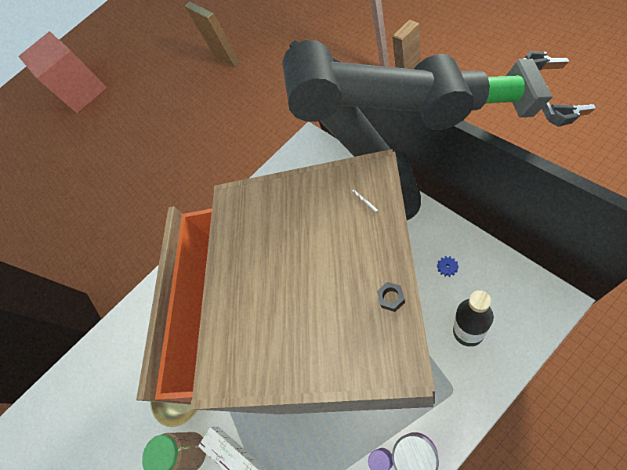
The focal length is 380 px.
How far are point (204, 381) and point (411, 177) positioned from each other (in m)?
0.565

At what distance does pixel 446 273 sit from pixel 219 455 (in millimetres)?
606

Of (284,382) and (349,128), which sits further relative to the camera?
(349,128)

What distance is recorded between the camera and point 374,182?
59.0 centimetres

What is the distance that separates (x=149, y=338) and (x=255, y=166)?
1.802m

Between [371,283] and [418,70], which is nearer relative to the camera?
[371,283]

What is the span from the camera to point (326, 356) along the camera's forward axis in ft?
1.619

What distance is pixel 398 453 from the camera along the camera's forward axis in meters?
0.619

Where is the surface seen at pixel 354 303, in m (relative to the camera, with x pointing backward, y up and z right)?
(-0.514, -0.094, 0.056)

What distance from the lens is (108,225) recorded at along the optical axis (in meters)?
2.428

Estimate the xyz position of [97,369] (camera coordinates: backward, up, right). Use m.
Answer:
(-0.978, -0.350, -0.562)

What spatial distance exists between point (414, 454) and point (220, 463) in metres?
0.393

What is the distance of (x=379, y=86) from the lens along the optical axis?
57.8 centimetres

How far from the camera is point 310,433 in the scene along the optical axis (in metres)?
0.768

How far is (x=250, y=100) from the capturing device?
2.574 m

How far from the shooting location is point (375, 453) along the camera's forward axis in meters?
0.670

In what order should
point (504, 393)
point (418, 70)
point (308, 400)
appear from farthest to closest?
point (504, 393) → point (418, 70) → point (308, 400)
